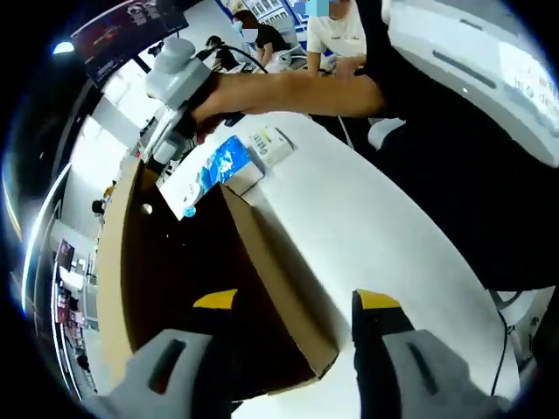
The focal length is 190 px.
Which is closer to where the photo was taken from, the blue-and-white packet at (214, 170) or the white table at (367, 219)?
It's the white table.
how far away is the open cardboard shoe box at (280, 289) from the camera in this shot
Its depth is about 0.190 meters.
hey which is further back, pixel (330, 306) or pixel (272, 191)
I'd go with pixel (272, 191).
